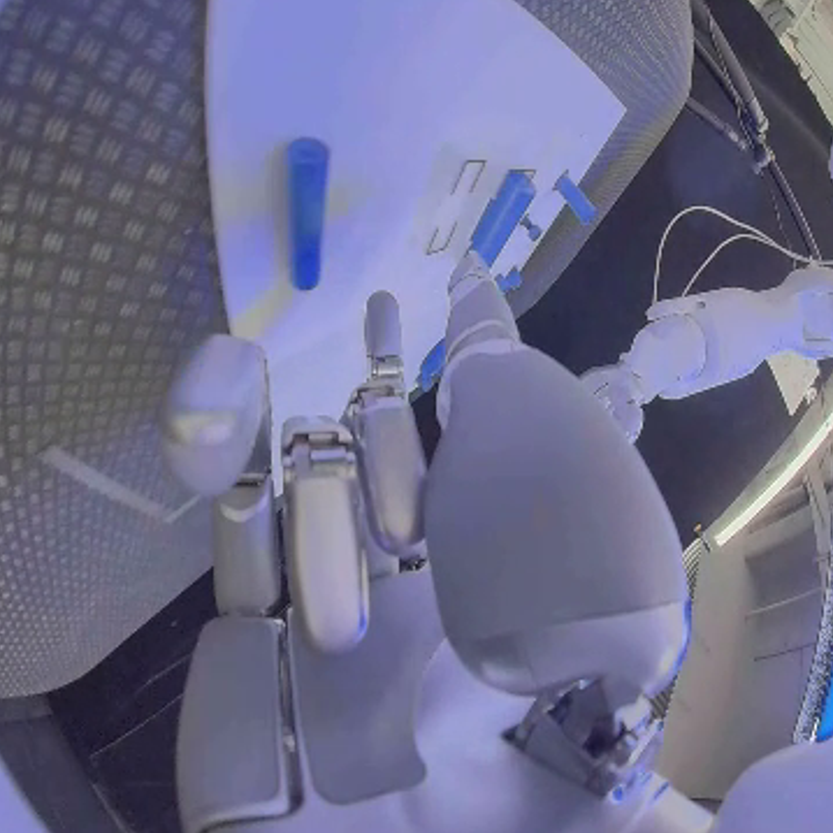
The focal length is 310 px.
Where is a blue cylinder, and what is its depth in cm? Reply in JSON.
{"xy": [309, 212], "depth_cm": 9.3}
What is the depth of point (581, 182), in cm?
33.8
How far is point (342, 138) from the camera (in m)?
0.097
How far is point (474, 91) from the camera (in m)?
0.123
